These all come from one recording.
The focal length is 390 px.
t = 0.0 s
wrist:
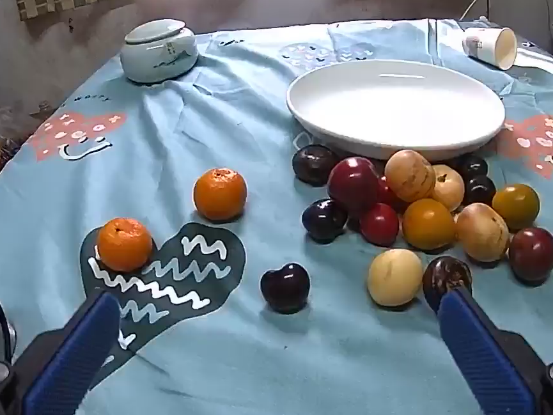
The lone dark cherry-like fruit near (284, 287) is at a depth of 25 cm.
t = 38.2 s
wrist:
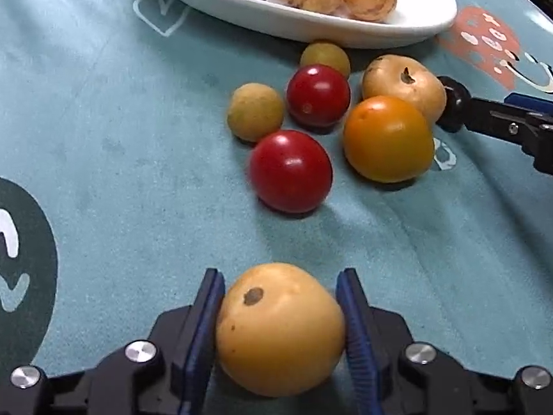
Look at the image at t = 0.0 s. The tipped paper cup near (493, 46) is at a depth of 54 cm.
